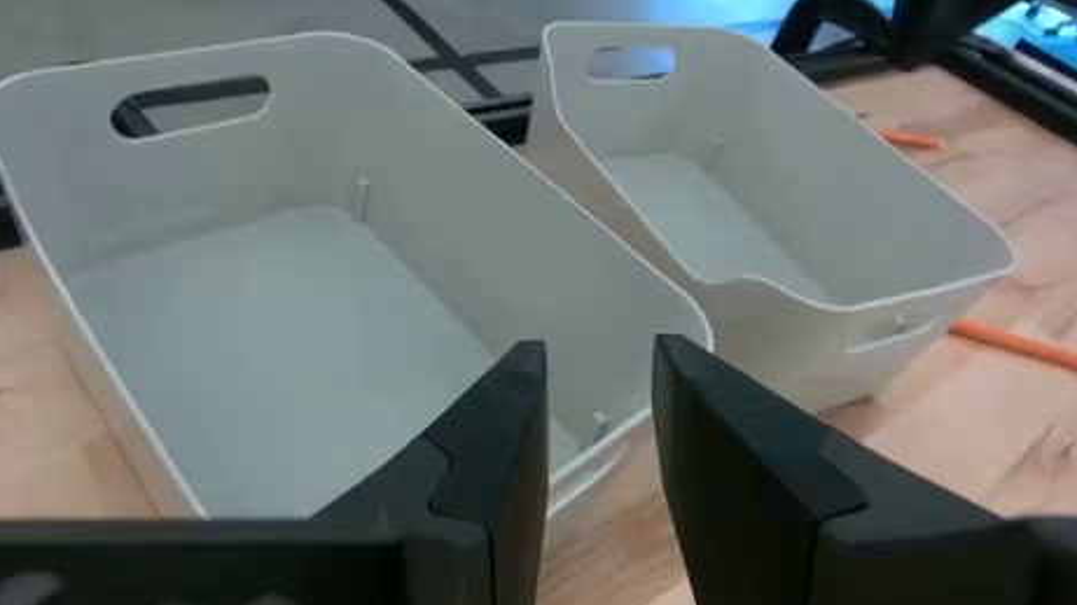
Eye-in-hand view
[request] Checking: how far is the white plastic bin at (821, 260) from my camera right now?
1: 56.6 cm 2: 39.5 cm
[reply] 2
